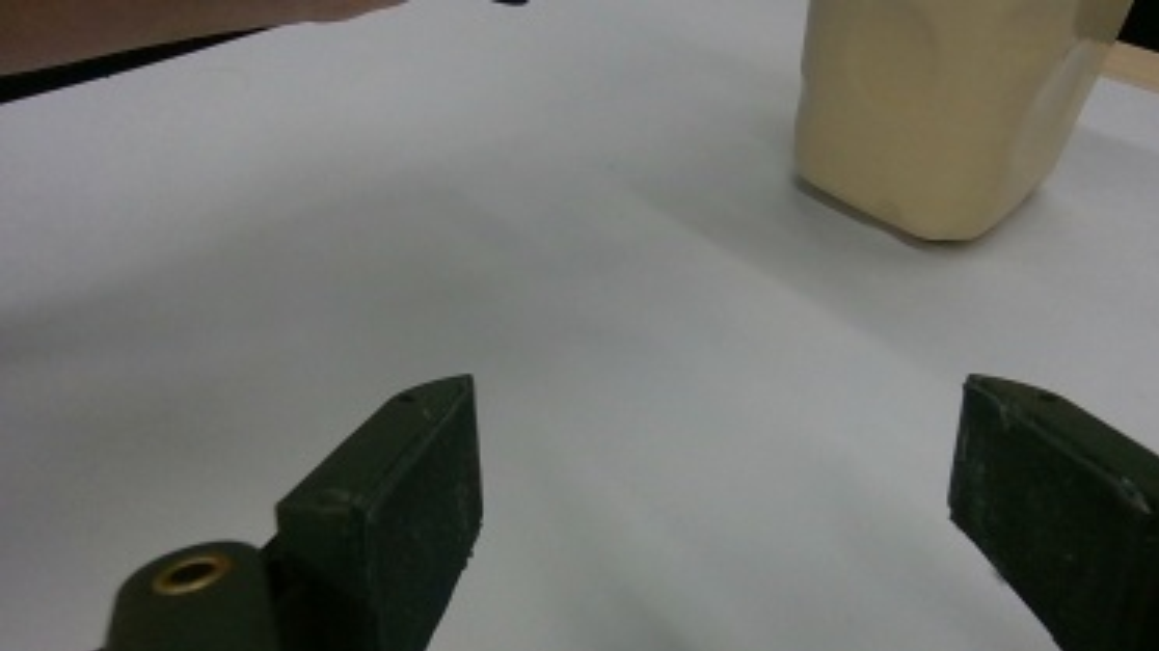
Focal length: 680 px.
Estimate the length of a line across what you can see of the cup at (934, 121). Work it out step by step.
Real span ≈ 9.6 cm
Edges: (796, 121), (1076, 121)
Span in pixels = 1076 - 796 = 280 px
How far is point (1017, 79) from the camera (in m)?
0.191
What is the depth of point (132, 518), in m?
0.177
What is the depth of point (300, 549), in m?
0.065
